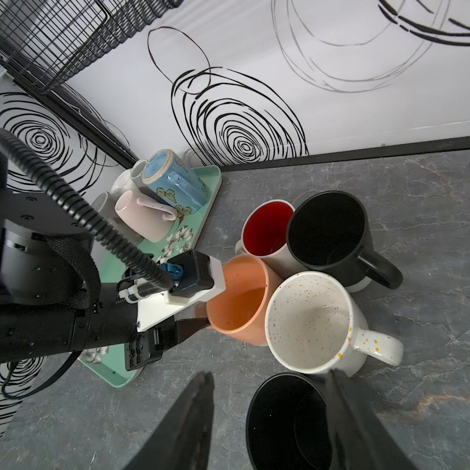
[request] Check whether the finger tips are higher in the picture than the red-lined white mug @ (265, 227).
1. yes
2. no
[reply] 2
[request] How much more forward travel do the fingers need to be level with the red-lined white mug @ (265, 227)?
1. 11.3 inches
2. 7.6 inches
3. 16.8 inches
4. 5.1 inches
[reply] 1
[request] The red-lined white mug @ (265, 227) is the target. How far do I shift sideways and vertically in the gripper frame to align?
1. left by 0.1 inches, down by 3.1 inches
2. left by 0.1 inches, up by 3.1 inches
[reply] 1
